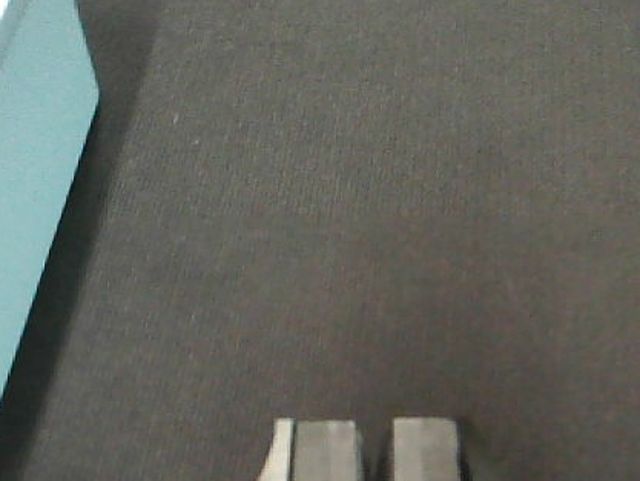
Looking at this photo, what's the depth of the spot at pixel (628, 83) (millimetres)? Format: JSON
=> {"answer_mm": 382}
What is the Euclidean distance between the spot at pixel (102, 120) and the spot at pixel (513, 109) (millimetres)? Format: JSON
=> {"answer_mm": 202}
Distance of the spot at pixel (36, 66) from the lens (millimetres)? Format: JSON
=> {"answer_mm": 290}
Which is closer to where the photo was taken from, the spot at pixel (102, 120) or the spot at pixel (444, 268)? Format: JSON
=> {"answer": "spot at pixel (444, 268)"}
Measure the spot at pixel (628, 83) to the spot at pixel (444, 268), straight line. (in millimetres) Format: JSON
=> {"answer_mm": 146}
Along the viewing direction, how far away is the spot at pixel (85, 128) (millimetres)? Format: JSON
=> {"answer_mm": 354}
